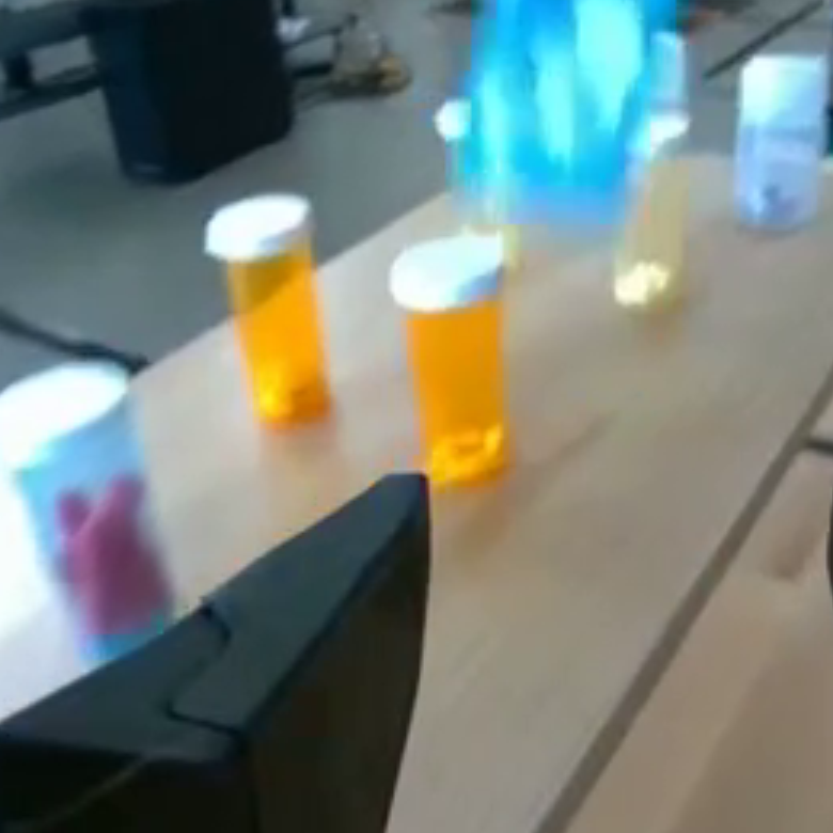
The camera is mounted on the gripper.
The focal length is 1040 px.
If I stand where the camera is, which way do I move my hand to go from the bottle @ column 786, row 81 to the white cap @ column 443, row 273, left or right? left
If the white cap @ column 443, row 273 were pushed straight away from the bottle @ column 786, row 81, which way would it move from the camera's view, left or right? left
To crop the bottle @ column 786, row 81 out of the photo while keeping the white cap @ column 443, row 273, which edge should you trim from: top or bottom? top
